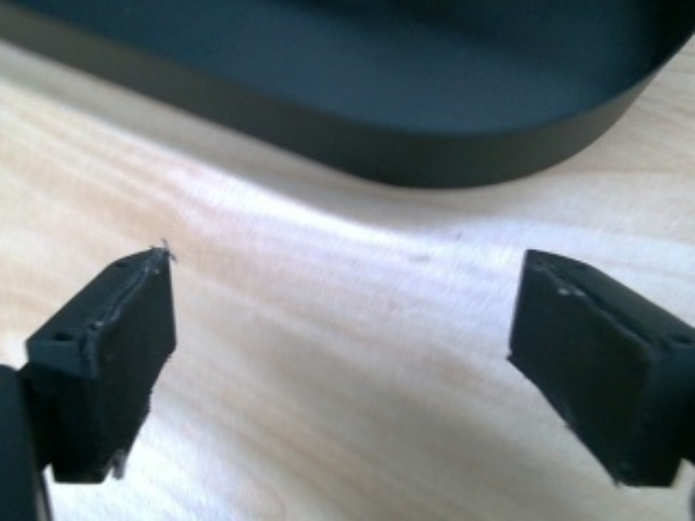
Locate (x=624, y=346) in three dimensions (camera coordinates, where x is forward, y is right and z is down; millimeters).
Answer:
(72, 40, 12)

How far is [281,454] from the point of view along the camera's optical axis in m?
0.123

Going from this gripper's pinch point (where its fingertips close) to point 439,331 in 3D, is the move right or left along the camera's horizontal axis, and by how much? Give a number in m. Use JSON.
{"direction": "right", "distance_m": 0.027}

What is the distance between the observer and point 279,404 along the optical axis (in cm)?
12.7

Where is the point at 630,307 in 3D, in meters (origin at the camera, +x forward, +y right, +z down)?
(0.076, 0.043, 0.007)

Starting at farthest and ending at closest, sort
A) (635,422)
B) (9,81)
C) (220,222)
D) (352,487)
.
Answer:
(9,81)
(220,222)
(352,487)
(635,422)

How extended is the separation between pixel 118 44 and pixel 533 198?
133mm

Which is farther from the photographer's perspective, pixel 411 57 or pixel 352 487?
pixel 411 57

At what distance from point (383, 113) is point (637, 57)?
0.274 ft

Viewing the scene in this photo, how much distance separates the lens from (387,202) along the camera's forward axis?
14.7 cm

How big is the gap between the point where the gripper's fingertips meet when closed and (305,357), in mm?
30

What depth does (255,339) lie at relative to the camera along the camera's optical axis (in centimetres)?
13.3

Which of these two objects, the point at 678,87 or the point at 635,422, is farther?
the point at 678,87

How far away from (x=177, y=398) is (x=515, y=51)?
154 mm

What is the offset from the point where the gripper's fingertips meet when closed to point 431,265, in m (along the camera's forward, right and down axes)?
(0.027, 0.026, -0.005)

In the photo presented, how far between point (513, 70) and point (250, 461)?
0.145 m

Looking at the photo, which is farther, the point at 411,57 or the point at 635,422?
the point at 411,57

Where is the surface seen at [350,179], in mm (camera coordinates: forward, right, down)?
(150, 1, -26)

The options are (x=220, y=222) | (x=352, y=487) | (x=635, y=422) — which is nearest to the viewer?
(x=635, y=422)

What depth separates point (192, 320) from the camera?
13.6 centimetres

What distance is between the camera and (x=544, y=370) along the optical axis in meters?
0.091

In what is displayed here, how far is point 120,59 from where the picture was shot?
144 millimetres

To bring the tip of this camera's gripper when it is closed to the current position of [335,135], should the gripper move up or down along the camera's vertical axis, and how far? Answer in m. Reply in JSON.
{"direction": "up", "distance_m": 0.041}

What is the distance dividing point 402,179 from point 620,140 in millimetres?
69

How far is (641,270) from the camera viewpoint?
0.454 feet

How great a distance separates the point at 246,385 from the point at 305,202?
5.8 cm

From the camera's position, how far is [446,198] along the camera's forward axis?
0.147 metres
